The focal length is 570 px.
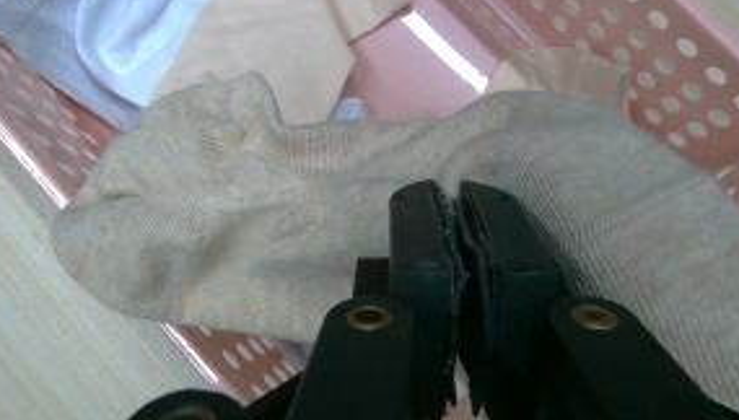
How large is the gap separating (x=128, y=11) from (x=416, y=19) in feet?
0.453

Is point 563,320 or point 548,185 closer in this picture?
point 563,320

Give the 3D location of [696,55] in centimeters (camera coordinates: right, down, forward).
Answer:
(12.3, -5.8, 20.3)

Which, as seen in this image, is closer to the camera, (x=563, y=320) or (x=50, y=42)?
(x=563, y=320)

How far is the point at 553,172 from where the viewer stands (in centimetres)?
11.3

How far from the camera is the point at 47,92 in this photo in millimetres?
258

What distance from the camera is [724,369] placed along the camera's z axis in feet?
0.277

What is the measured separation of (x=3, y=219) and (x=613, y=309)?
0.946ft

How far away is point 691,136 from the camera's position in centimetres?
23.7

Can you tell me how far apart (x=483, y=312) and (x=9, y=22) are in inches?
10.36

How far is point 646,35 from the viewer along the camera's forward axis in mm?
216

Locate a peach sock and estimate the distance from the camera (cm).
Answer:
(291, 6), 26.8 cm

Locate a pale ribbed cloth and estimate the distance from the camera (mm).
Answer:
(29, 6), 255 mm

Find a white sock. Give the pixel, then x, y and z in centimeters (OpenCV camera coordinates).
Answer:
[149, 24], at (-10.5, -8.9, 27.2)

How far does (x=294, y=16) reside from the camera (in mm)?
265

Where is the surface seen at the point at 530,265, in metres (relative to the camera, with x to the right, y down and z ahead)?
(0.022, 0.008, 0.076)

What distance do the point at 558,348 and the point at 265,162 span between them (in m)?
0.105

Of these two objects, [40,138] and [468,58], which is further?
[468,58]

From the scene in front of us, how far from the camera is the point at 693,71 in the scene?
0.210m

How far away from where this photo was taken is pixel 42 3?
25.9 cm
